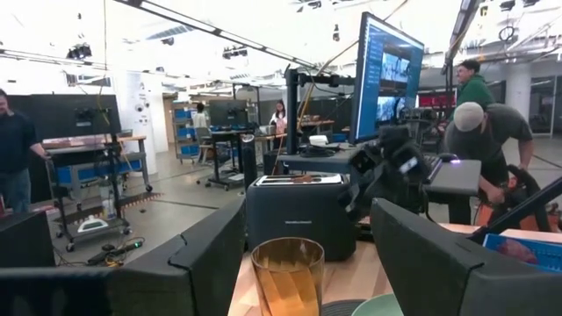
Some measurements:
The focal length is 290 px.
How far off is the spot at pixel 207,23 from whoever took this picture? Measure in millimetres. The depth is 4027mm.
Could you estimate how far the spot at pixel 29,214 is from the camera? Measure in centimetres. Estimated at 212.6cm.
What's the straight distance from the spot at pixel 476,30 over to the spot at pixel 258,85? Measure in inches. approx 146.8in
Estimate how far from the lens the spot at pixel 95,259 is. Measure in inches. About 100.5in.
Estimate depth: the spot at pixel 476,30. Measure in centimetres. 450.0cm.
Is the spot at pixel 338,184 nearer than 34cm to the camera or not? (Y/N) N.
